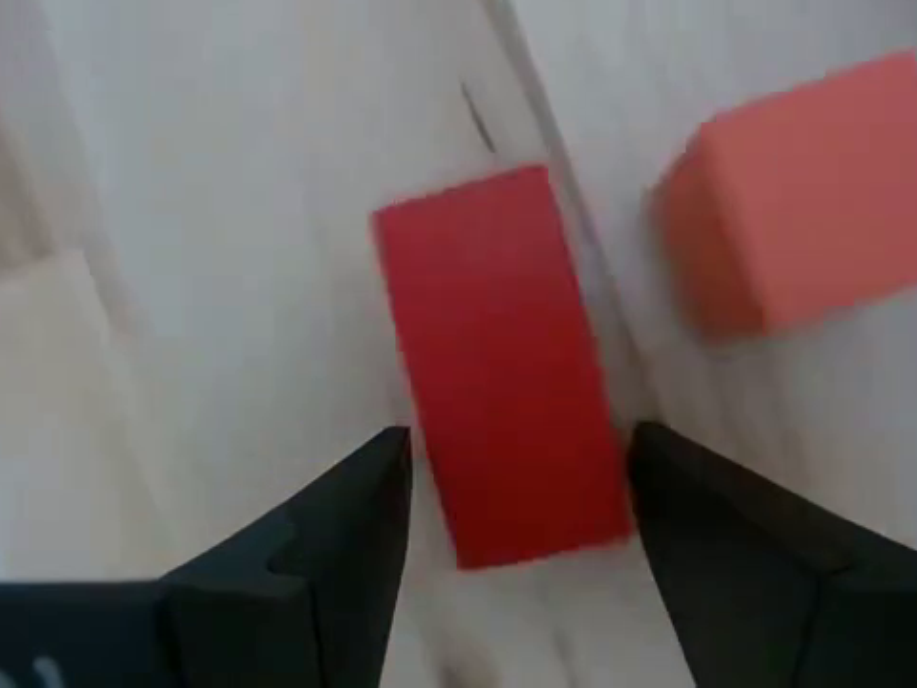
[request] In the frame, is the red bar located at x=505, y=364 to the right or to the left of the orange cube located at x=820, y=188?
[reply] left
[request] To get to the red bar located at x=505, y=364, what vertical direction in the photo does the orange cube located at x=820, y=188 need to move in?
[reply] down
